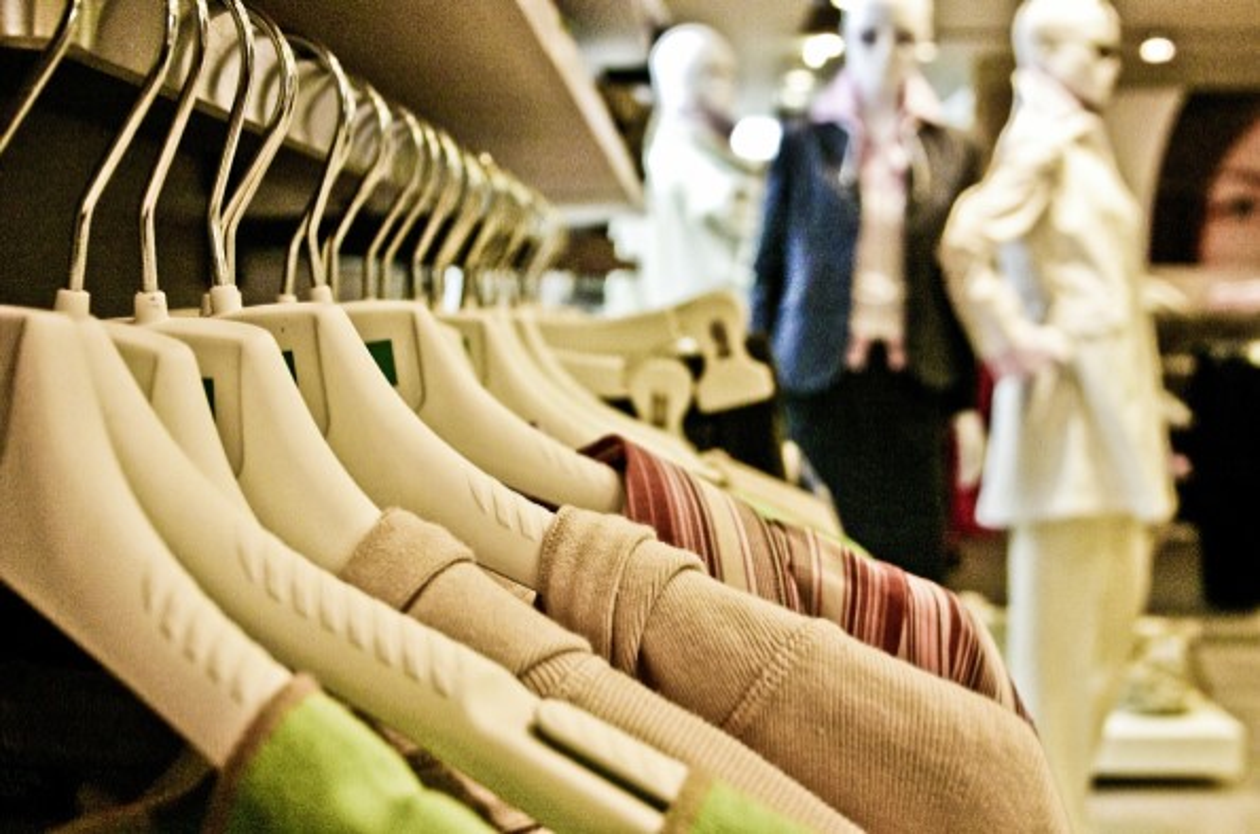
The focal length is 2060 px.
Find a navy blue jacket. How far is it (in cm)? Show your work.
Position in the image: (829, 261)
Opposite edges: (829, 123), (928, 388)
Span in pixels = √((928 - 829)² + (388 - 123)²) = 283 px
Real span ≈ 48.3 cm
Depth = focal length × real span / span in pixels = 2060 × 48.3 / 283 = 351.6 cm
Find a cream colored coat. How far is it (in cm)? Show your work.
Position in the image: (1070, 291)
Opposite edges: (1032, 70), (1087, 515)
Span in pixels = √((1087 - 1032)² + (515 - 70)²) = 448 px
Real span ≈ 78.9 cm
Depth = focal length × real span / span in pixels = 2060 × 78.9 / 448 = 362.8 cm
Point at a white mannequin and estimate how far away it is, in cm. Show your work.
Position in the image: (695, 172)
Opposite edges: (693, 24), (695, 295)
Span in pixels = √((695 - 693)² + (295 - 24)²) = 271 px
Real span ≈ 52.4 cm
Depth = focal length × real span / span in pixels = 2060 × 52.4 / 271 = 398.3 cm
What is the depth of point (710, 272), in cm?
397.6
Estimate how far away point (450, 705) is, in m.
1.679
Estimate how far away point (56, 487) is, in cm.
168.9
